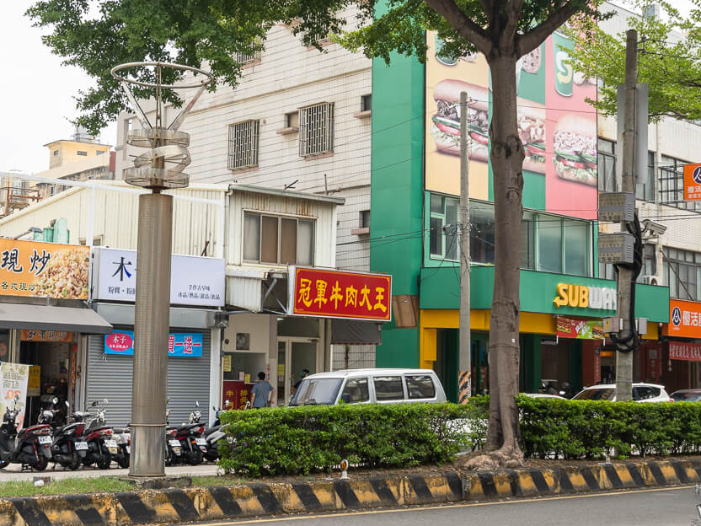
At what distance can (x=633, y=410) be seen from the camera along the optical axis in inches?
616

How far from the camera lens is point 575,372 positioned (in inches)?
1418

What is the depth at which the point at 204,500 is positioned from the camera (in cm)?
1081

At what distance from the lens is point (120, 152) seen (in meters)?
42.1

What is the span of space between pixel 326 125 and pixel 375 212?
379cm

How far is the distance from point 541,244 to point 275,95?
10.2 m

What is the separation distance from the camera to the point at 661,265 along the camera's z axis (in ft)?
122

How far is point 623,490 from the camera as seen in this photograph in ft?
47.3

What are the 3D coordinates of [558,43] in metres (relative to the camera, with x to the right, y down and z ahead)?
(7.02, -7.42, 32.98)

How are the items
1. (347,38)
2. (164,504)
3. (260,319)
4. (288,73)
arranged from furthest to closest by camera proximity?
(288,73) > (260,319) > (347,38) > (164,504)

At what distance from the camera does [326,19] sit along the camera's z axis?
16.6 m

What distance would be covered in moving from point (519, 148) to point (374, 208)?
14.4 metres

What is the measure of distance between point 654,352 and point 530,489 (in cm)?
2596

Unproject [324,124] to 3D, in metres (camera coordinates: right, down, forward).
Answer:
(-0.82, -4.41, 31.09)

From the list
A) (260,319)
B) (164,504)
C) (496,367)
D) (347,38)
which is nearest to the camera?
(164,504)

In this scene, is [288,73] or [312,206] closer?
[312,206]

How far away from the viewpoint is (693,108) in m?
23.1

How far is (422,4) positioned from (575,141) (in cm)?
1722

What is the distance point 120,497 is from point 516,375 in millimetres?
6510

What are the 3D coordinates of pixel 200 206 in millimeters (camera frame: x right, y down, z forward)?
(-3860, -1438, 25072)

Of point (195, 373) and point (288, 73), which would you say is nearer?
point (195, 373)

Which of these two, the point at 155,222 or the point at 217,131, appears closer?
the point at 155,222

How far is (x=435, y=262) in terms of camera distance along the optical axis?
28.8 metres
